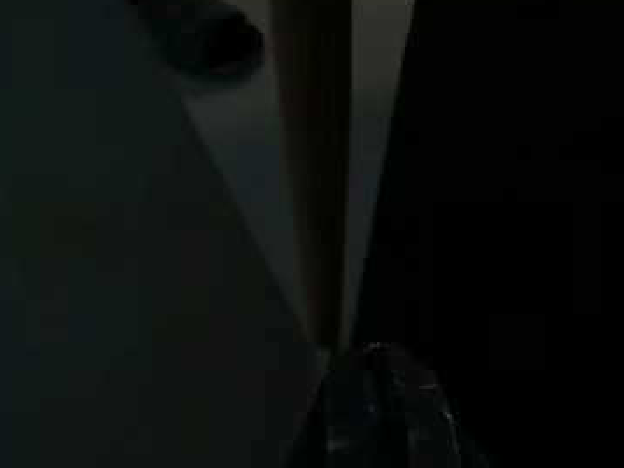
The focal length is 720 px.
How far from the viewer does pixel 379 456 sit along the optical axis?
0.078 m

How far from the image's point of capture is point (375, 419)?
0.272 ft

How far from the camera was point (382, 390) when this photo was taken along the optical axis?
0.288ft

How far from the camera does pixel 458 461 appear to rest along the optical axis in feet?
0.260

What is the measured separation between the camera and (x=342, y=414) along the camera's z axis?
0.278 feet

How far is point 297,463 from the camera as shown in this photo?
0.084 metres

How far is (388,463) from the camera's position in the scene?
0.077 meters

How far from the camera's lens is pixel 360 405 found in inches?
3.37

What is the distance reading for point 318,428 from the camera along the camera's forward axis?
8.4 centimetres
